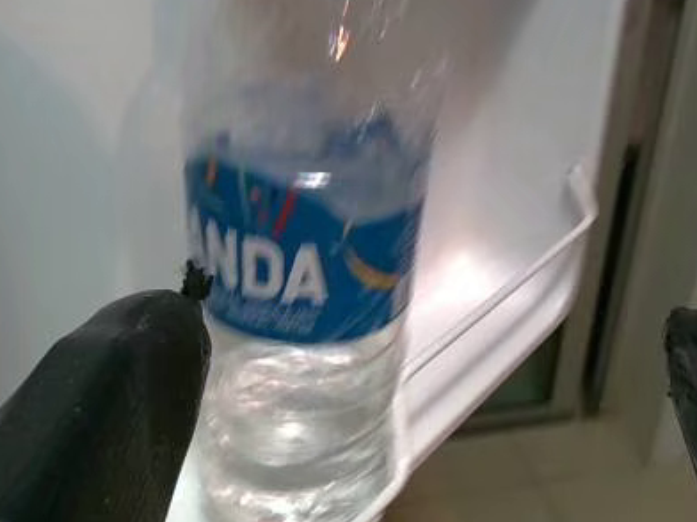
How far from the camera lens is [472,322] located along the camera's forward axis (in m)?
0.30

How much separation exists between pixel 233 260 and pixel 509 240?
0.22 m

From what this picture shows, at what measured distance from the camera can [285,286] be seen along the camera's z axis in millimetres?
170

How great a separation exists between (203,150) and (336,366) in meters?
0.07

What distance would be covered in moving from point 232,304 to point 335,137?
0.05m

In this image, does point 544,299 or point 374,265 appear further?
point 544,299

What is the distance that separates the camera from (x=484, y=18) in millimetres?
315

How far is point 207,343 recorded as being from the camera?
10.2cm

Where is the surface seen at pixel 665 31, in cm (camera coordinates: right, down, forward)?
(43.0, -31.2, 95.9)

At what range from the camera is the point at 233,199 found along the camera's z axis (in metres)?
0.16

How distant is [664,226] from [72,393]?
3.590ft

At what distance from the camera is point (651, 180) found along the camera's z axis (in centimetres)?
104.5

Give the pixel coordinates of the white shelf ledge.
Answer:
[514, 292]

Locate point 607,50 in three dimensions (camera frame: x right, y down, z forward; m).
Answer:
(0.114, -0.093, 0.314)

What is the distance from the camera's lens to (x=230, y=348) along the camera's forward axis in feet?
0.61

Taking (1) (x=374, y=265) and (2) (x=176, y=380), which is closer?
(2) (x=176, y=380)

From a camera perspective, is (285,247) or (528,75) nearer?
(285,247)

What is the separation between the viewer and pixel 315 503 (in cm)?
21.9
